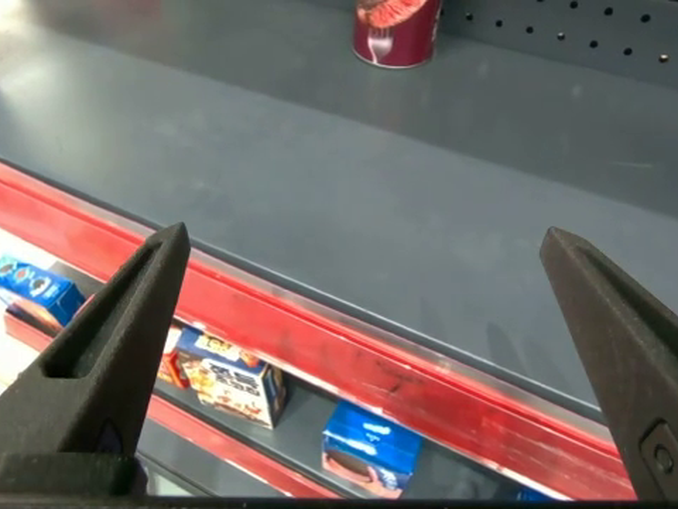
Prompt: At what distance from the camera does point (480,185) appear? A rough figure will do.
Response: about 309 millimeters

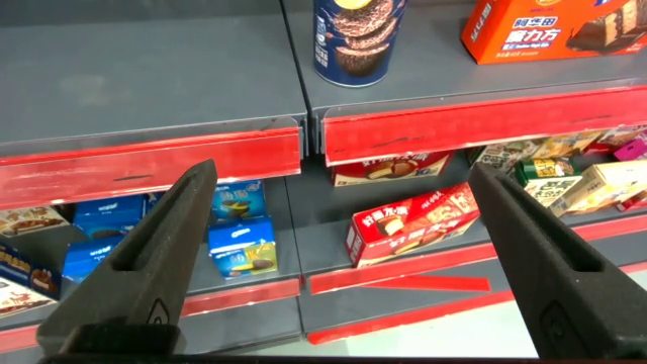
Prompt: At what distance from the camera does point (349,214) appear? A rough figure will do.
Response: about 696 millimeters

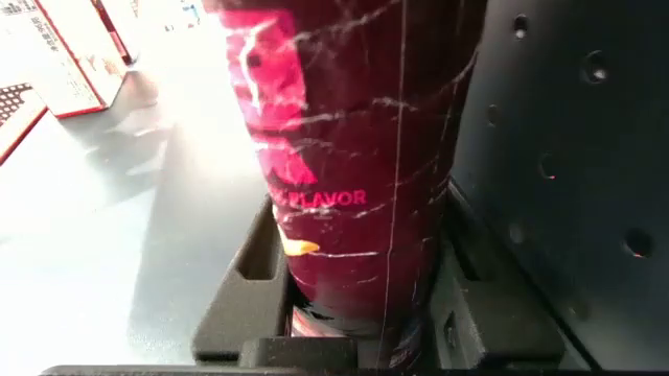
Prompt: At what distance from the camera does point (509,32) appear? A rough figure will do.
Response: about 90 millimeters

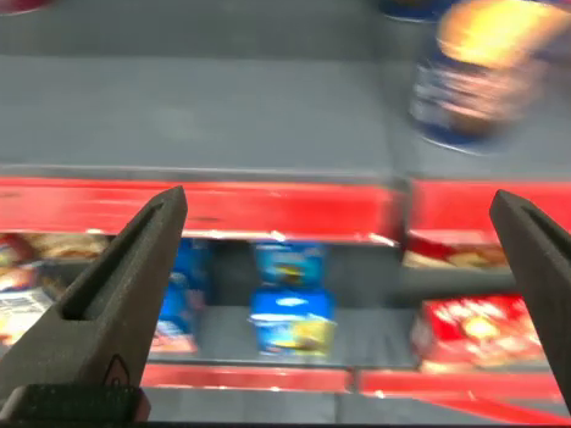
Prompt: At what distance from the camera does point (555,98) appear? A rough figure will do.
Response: about 323 millimeters

